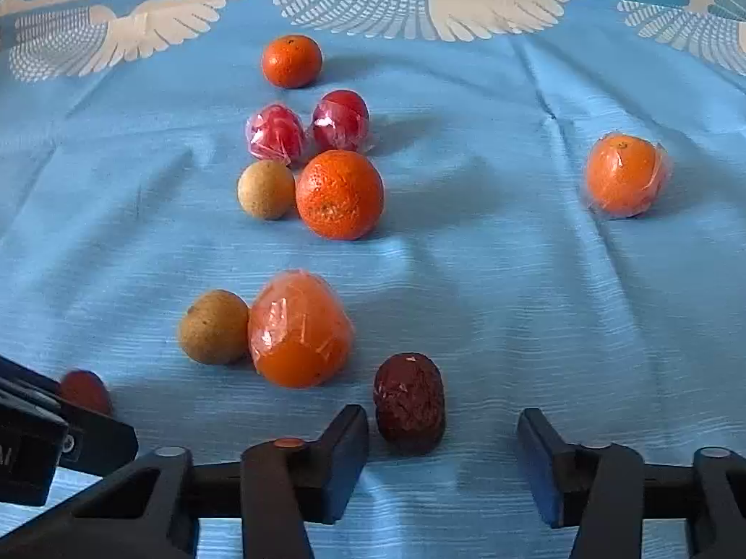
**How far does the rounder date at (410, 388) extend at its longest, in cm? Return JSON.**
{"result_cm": 3.0}

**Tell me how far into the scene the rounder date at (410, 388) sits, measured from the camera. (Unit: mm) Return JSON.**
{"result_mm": 148}

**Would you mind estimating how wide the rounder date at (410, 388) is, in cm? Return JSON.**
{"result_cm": 2.0}

